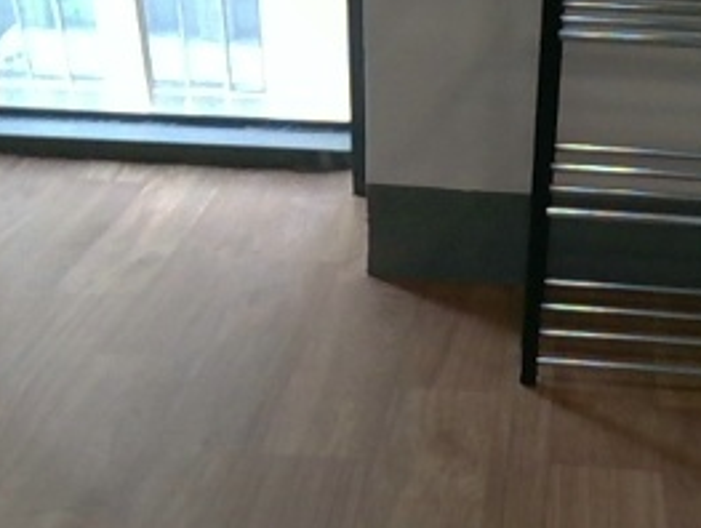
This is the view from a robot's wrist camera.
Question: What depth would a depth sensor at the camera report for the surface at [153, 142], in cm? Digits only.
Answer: 165.3

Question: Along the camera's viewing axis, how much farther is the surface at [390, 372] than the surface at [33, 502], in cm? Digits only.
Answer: 14.6

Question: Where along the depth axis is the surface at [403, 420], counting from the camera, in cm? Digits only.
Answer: 98.4

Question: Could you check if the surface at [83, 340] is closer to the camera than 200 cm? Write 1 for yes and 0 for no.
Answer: 1

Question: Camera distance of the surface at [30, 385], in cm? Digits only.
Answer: 109.8

